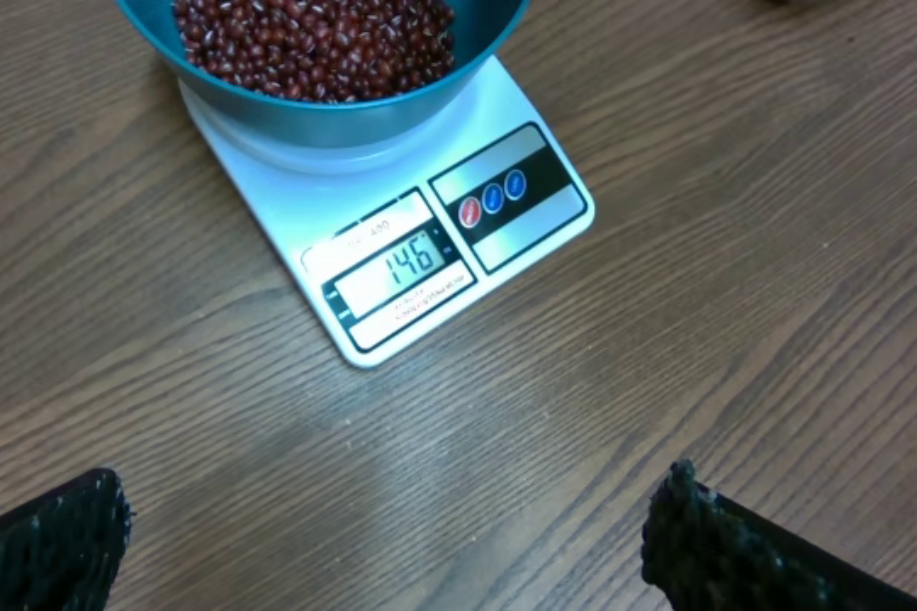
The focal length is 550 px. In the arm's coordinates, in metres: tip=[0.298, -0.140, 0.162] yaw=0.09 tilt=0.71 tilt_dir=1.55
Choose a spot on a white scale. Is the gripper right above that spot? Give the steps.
White scale: pixel (396, 274)
Going straight down, the gripper lands at: (360, 468)
Error right in the image ≈ 0.014 m
Error up in the image ≈ 0.090 m
Image right, in the arm's axes = (cos(yaw), sin(yaw)) = (cos(0.09), sin(0.09)) = (0.996, 0.090)
Image up, in the arm's axes = (-sin(yaw), cos(yaw)) = (-0.090, 0.996)
Move = error right * image right + error up * image up = 0.014 * (0.996, 0.090) + 0.090 * (-0.090, 0.996) = (0.006, 0.091) m
New position = tip + move = (0.298, -0.140) + (0.006, 0.091) = (0.304, -0.049) m
Length of the move = sqrt(0.006^2 + 0.091^2) = 0.091 m
Lined up (within 0.02 m)? 0.091 >= 0.02, so no
